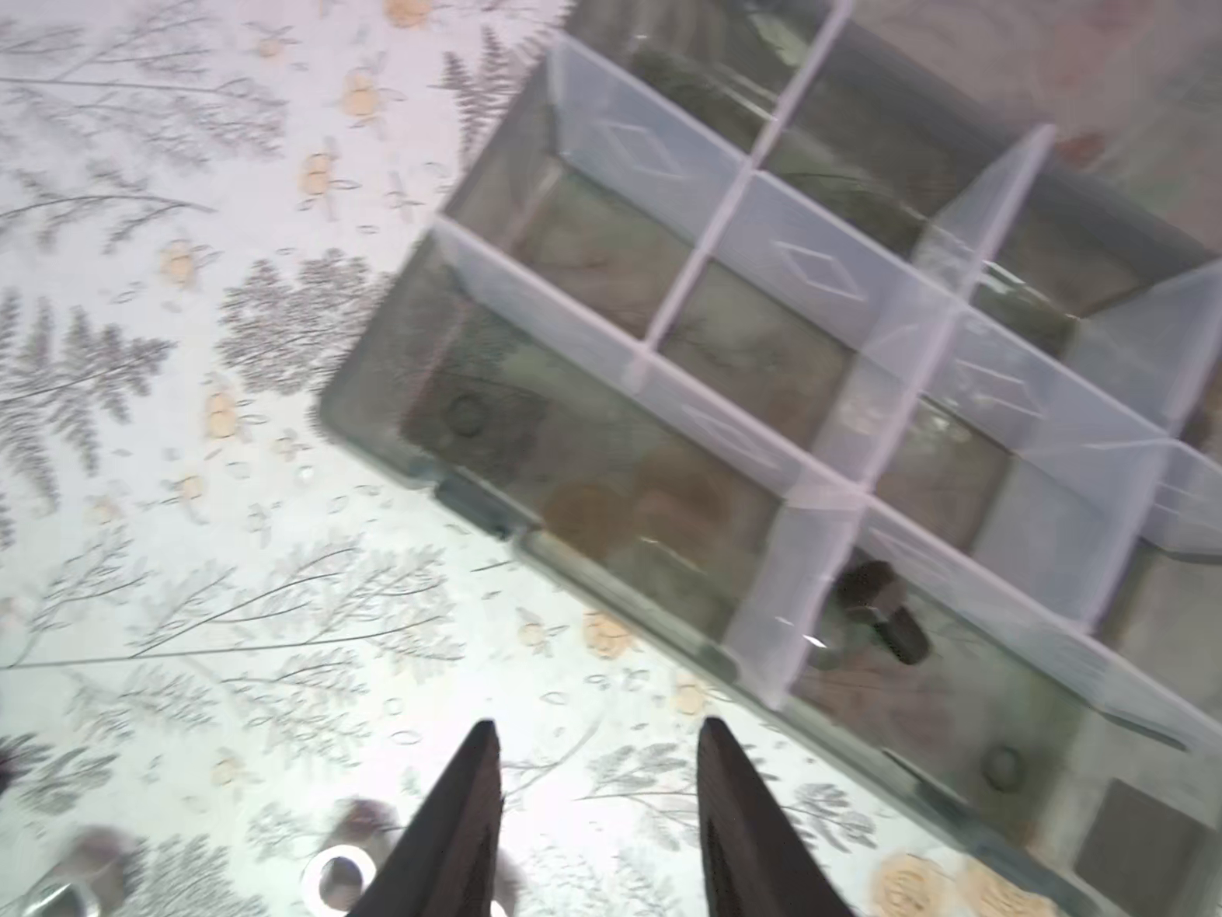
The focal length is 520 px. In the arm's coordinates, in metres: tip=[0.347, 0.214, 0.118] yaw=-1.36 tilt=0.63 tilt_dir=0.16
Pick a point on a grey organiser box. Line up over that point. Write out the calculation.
Grey organiser box: at (734, 354)
Spot straight below the gripper: (589, 647)
Offset right in the image ≈ 0.056 m
Offset up in the image ≈ 0.108 m
Image right, in the arm's axes = (cos(yaw), sin(yaw)) = (cos(-1.36), sin(-1.36)) = (0.209, -0.978)
Image up, in the arm's axes = (-sin(yaw), cos(yaw)) = (0.978, 0.209)
Move = offset right * image right + offset up * image up = 0.056 * (0.209, -0.978) + 0.108 * (0.978, 0.209) = (0.117, -0.032) m
Goal = tip + move = (0.347, 0.214) + (0.117, -0.032) = (0.464, 0.182) m
Distance to move = sqrt(0.117^2 + (-0.032)^2) = 0.121 m
Lined up before moving (within 0.02 m)? 0.121 >= 0.02, so no
